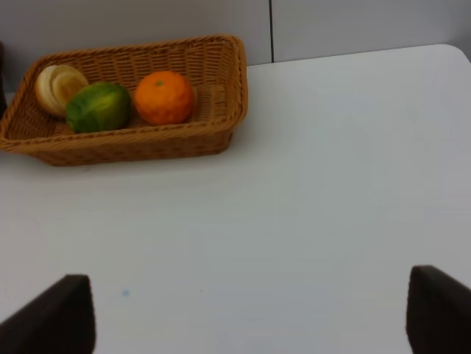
Operator: How far do I shift left or right to line up with the green fruit seen at (x=97, y=106)?
a) 16.3 cm to the right b) 16.3 cm to the left
Robot: b)
Operator: Is the orange seen at (x=164, y=96) left or right of the robot hand?
a) right b) left
Robot: b)
Operator: How far is the green fruit seen at (x=97, y=106) from me, looking through this camera?
a) 80.2 cm b) 52.0 cm c) 21.9 cm d) 33.8 cm
Robot: b)
Operator: fingertips to the light tan basket seen at (x=118, y=141) under 20 cm?
a) Yes b) No
Robot: b)
